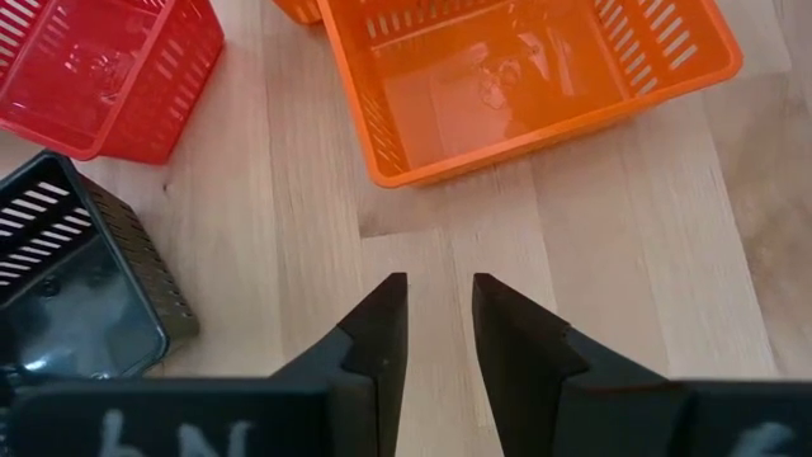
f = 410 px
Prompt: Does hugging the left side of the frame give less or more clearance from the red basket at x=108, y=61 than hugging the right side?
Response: less

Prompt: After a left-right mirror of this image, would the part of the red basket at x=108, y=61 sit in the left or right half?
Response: right

